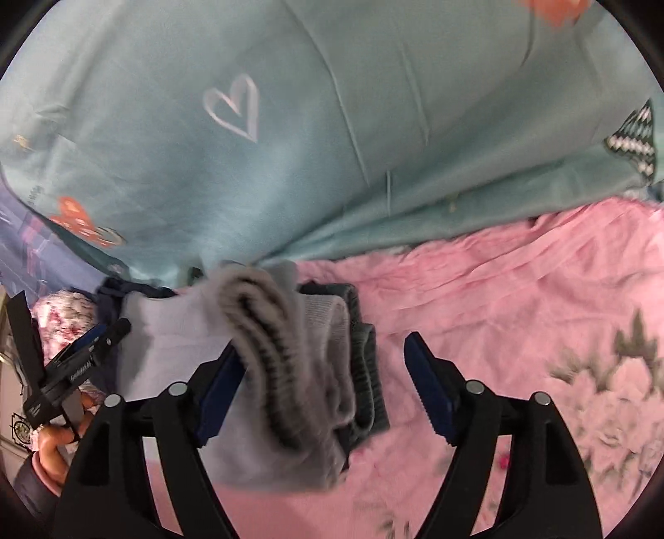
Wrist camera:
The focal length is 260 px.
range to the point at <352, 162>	15.4 centimetres
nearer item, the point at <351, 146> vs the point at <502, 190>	the point at <351, 146>
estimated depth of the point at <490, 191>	17.8 centimetres
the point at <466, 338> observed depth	17.1 centimetres
